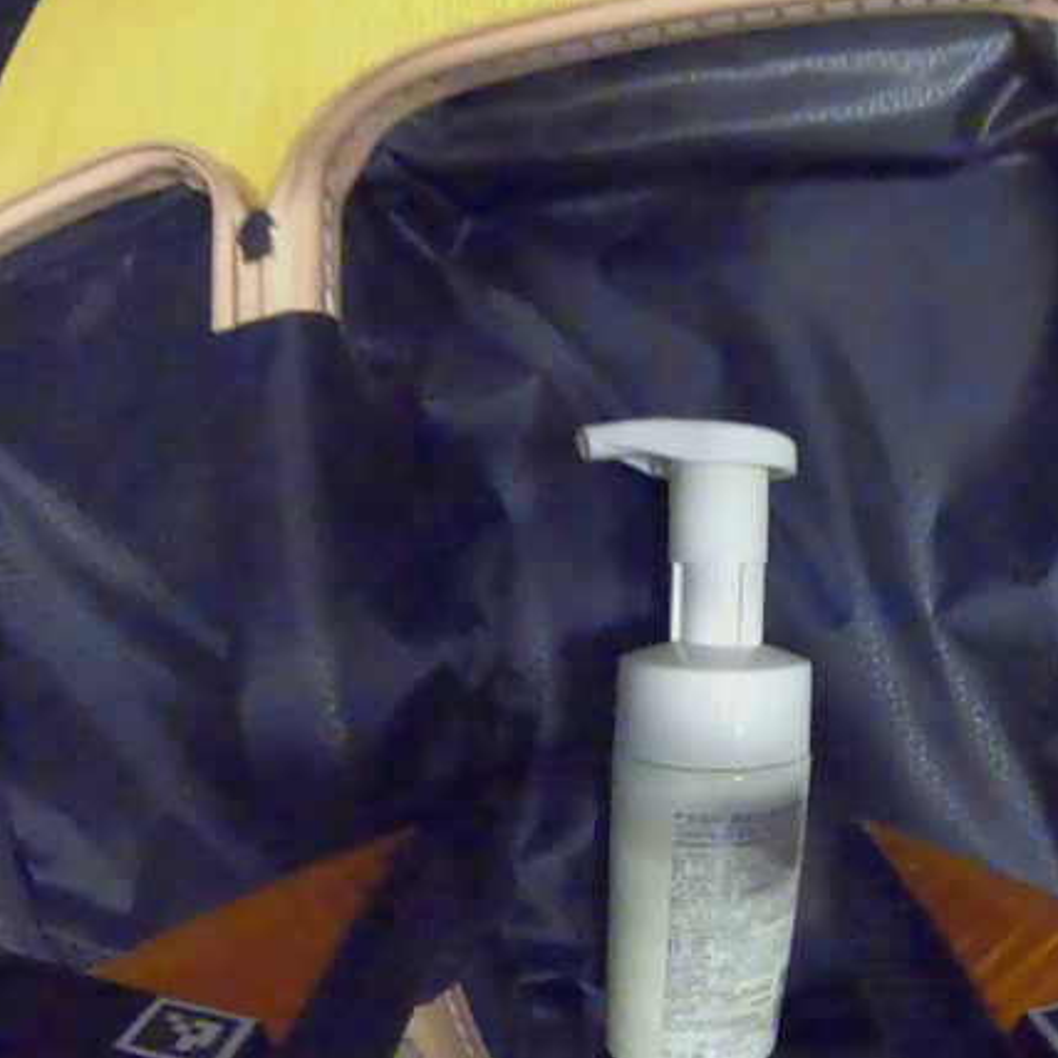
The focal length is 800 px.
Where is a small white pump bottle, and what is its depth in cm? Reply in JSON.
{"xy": [714, 690], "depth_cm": 15.7}
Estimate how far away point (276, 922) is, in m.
0.099
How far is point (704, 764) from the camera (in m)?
0.155
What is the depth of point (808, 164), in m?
0.201
